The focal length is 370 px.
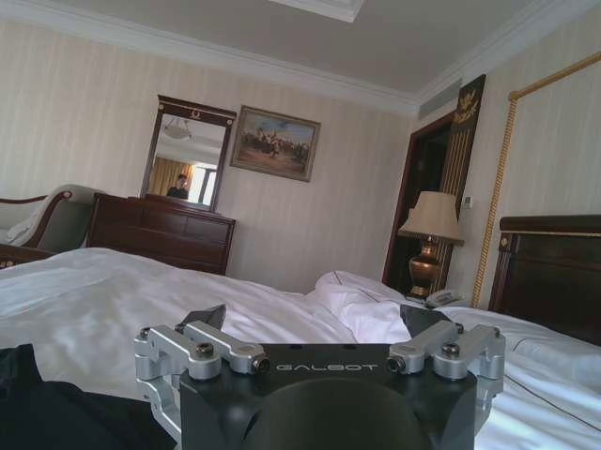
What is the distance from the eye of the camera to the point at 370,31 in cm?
283.0

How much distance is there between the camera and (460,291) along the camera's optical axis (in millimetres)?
2412

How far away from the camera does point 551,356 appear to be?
1.186 m

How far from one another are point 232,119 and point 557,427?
11.370ft

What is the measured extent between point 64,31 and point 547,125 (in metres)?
3.993

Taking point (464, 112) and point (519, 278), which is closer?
point (519, 278)

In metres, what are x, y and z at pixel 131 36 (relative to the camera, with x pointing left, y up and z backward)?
(1.562, 1.831, -3.457)

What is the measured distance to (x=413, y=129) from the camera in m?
3.778

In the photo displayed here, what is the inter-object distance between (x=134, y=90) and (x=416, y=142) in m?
2.784

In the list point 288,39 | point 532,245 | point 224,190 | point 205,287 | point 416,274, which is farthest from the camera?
point 224,190

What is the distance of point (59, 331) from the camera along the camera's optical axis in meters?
0.668

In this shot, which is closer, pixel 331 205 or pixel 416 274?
pixel 416 274

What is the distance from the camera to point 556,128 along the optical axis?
1882 mm

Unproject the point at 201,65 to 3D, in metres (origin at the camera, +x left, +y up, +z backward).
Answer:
(0.923, 1.589, -3.548)

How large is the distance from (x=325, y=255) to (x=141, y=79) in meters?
2.469

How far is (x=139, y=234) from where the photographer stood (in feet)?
9.988

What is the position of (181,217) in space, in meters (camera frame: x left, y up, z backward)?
(0.966, 0.089, -3.092)

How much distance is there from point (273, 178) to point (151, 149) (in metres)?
1.182

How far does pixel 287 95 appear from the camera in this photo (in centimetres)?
365.6

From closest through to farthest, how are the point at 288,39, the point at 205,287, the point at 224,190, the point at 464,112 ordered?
the point at 205,287 → the point at 464,112 → the point at 288,39 → the point at 224,190

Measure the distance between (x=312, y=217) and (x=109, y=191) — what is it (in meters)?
1.957

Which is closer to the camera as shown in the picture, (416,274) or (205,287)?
(205,287)

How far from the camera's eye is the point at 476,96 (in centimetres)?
265.7
